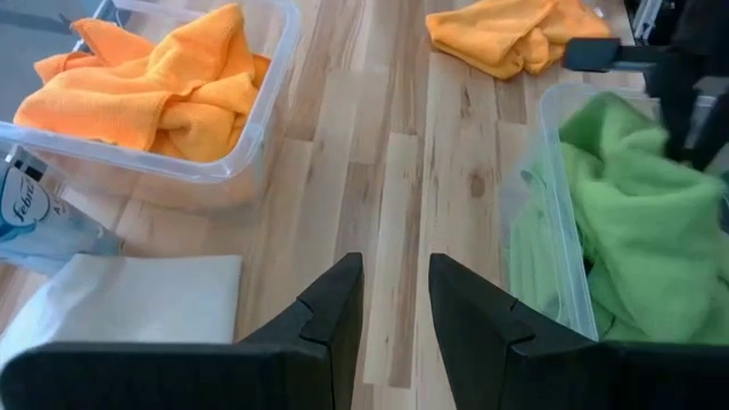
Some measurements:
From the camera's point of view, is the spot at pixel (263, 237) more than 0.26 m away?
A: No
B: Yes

B

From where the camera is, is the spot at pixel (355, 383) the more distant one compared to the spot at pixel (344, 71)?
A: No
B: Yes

A

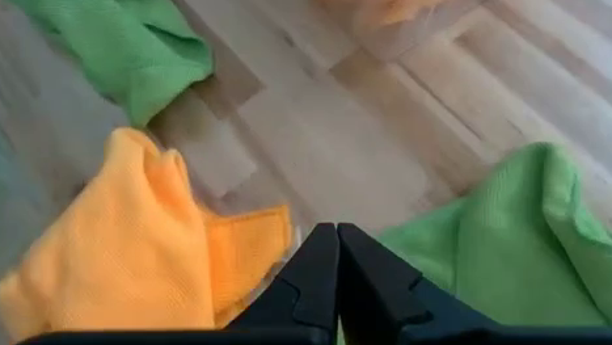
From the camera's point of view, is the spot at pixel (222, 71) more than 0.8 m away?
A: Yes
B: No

B

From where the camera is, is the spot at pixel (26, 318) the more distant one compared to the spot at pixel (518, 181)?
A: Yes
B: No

B

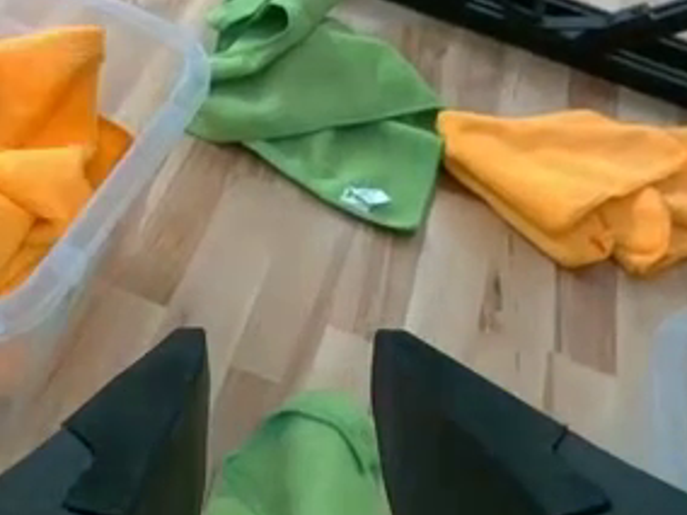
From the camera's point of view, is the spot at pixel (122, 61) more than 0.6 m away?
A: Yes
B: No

B

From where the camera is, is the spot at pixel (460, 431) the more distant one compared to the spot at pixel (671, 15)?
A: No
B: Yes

A

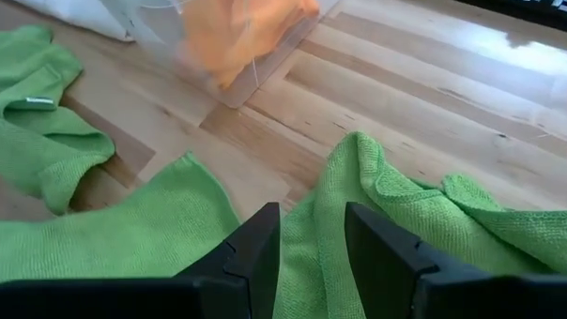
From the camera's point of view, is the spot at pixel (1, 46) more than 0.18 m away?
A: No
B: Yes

B

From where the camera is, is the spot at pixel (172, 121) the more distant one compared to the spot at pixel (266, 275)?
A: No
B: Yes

B

